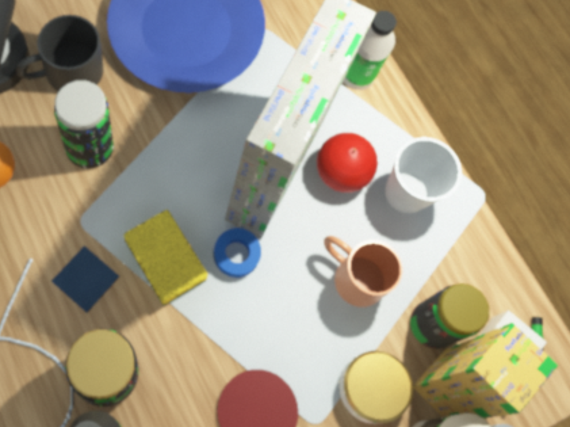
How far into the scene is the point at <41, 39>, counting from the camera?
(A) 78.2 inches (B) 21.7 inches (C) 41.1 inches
C
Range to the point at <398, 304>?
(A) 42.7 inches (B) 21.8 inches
A
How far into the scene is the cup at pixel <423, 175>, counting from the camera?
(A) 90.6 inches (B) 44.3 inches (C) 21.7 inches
B
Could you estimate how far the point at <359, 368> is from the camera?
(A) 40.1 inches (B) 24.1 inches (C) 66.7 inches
A
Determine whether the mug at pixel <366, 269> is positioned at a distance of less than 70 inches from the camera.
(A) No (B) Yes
B
